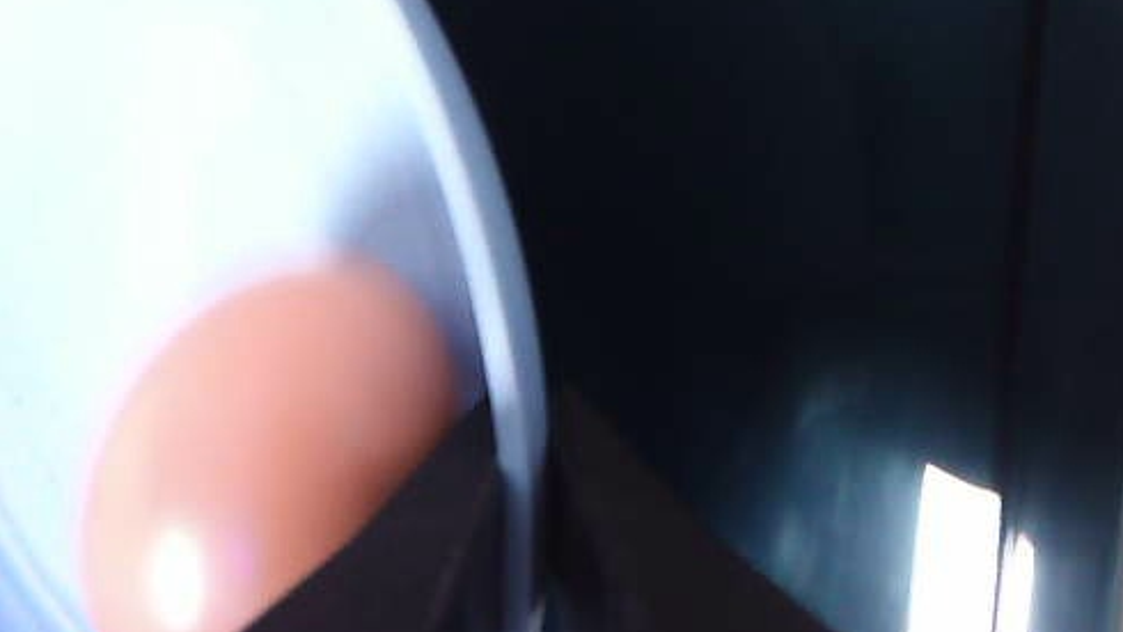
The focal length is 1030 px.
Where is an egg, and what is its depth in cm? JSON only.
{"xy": [287, 411], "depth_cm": 12.0}
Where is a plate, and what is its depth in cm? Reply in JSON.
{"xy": [120, 67], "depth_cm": 16.4}
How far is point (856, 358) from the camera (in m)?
0.123
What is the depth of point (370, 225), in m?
0.135
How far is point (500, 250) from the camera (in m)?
0.093
